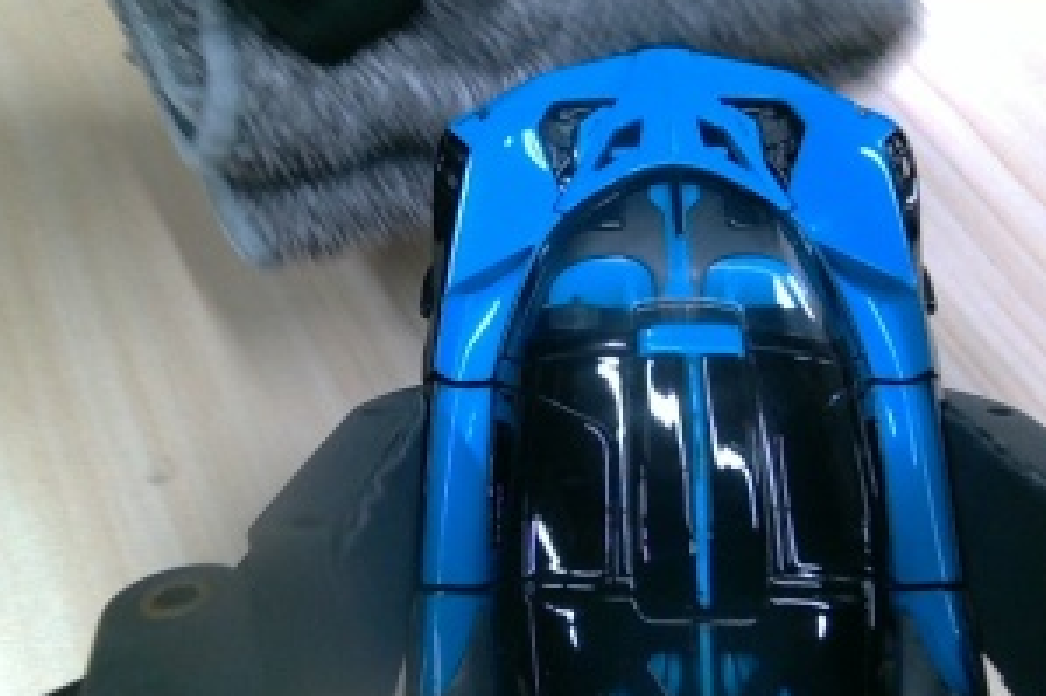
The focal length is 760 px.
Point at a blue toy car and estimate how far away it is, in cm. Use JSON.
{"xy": [694, 652], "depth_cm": 7.2}
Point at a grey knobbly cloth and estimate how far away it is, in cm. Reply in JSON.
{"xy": [306, 138], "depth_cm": 13.9}
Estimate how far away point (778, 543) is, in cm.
7.5
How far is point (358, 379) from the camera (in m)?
0.168
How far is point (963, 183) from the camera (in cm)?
20.2
